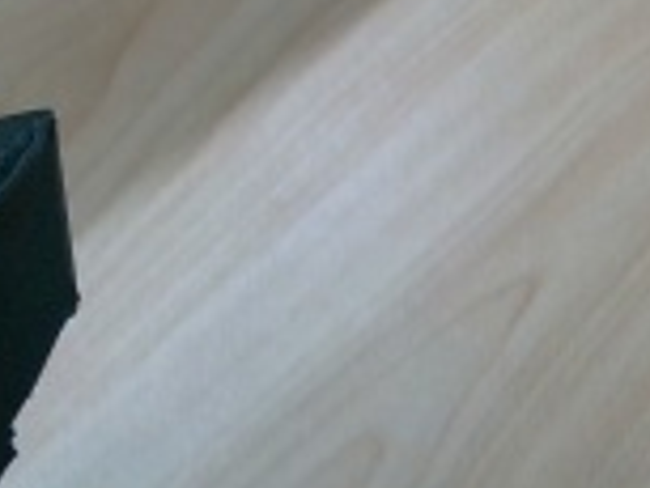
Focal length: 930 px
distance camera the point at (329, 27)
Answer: It's roughly 24.9 centimeters from the lens.
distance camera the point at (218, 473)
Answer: It's roughly 18.4 centimeters from the lens.
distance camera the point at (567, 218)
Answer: It's roughly 21.1 centimeters from the lens.
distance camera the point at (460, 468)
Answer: It's roughly 18.1 centimeters from the lens.
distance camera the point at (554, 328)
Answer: It's roughly 19.6 centimeters from the lens.
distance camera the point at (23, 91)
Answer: It's roughly 24.4 centimeters from the lens.
